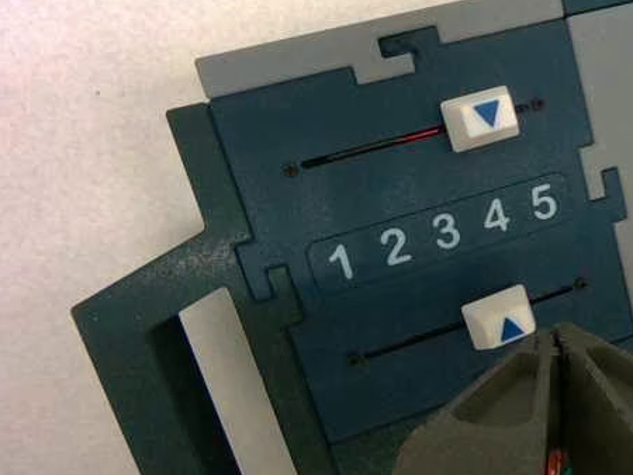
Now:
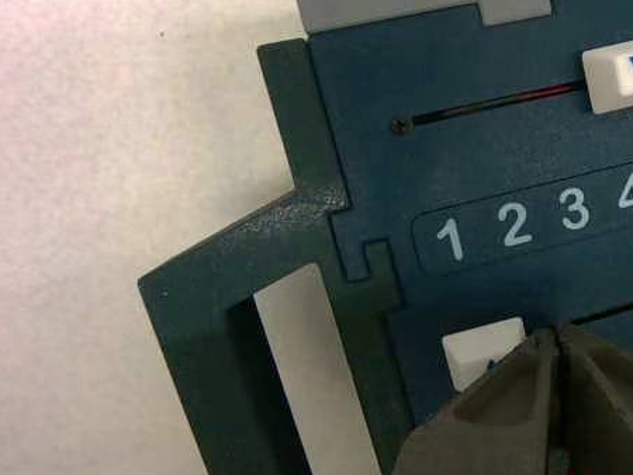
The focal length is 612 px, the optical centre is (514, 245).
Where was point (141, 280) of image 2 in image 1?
[74, 309]
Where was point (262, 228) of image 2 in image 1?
[177, 260]
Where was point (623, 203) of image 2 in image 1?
[489, 224]
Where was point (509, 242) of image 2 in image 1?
[392, 262]
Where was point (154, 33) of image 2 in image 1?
[90, 92]
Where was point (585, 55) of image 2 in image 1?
[443, 105]
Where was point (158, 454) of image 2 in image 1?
[108, 472]
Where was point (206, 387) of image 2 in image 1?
[134, 397]
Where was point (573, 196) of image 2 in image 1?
[444, 220]
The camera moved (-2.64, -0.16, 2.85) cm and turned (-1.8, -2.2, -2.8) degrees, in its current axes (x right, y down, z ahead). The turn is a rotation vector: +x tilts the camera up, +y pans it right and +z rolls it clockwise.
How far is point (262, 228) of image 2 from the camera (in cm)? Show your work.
Same point in image 1: (177, 260)
Lens distortion: small
Without the rotation = (177, 260) rotated by (1.8, 2.2, 2.8) degrees = (207, 225)
Parallax in x = 207 - 262 = -55 px
Pixels from centre = 207 - 514 = -307 px
Depth = (focal length * move right - pixels from centre * move ahead) / parallax = (612 * (-2.64) - (-307) * 2.85) / (-55) = (-1615.68 - (-874.95)) / (-55) = -740.73 / (-55) = 13.5 cm
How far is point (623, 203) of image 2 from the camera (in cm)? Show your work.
Same point in image 1: (489, 224)
Lens distortion: small
Without the rotation = (489, 224) rotated by (1.8, 2.2, 2.8) degrees = (514, 204)
Parallax in x = 514 - 623 = -109 px
Pixels from centre = 514 - 514 = 0 px
Depth = (focal length * move right - pixels from centre * move ahead) / parallax = (612 * (-2.64) - 0 * 2.85) / (-109) = (-1615.68 - 0) / (-109) = -1615.68 / (-109) = 14.8 cm
